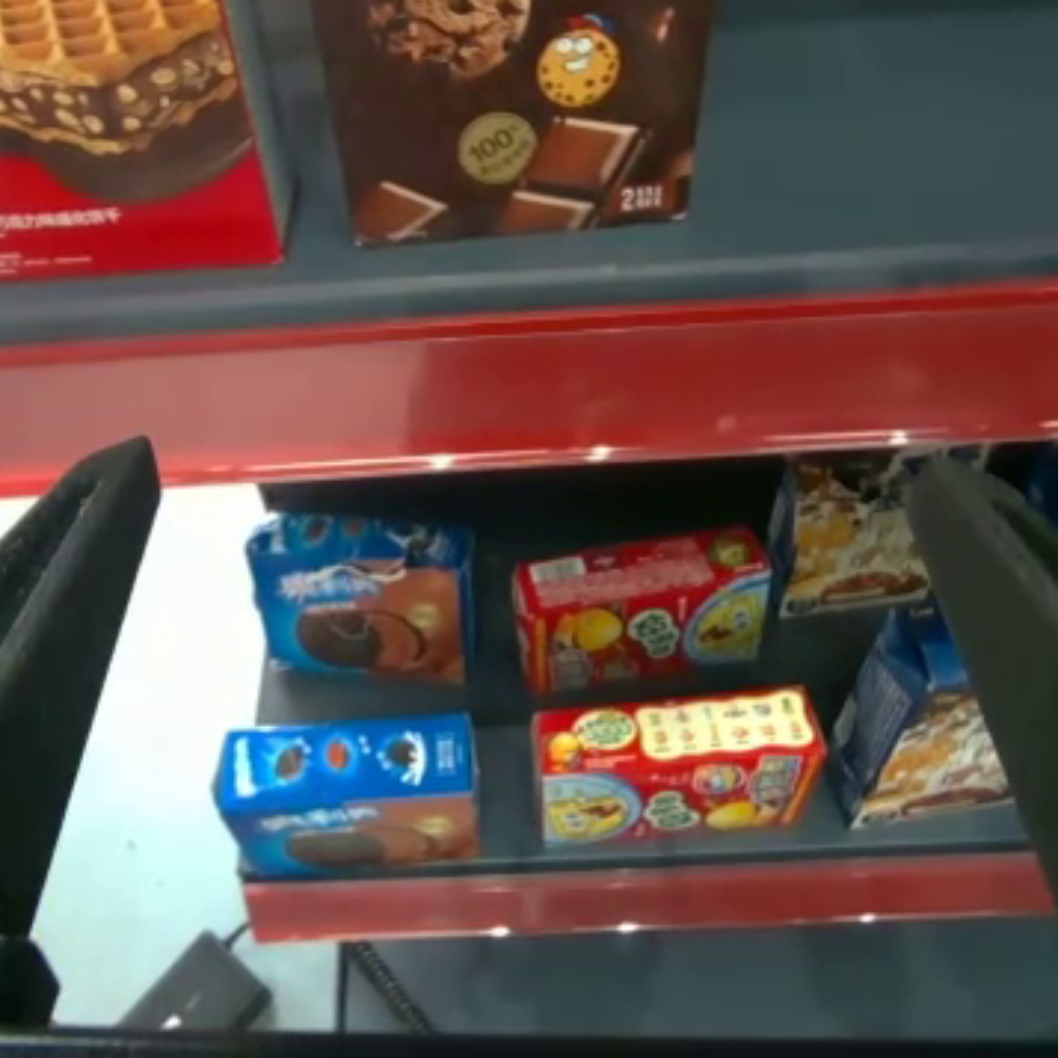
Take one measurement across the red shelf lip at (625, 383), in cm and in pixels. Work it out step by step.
True size ≈ 3.9 cm
Edges: (621, 308), (629, 456)
Size in the image = √((629 − 621)² + (456 − 308)²) = 148 px
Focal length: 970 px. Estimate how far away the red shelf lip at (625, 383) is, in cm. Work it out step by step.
Distance = focal length × true size ÷ size in the image = 970 × 3.9 ÷ 148 = 25.6 cm
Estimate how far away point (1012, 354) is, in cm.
23.6
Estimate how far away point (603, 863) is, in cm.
52.1
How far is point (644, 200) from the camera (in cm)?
24.6
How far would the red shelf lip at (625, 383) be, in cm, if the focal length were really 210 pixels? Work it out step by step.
Distance = focal length × true size ÷ size in the image = 210 × 3.9 ÷ 148 = 5.5 cm
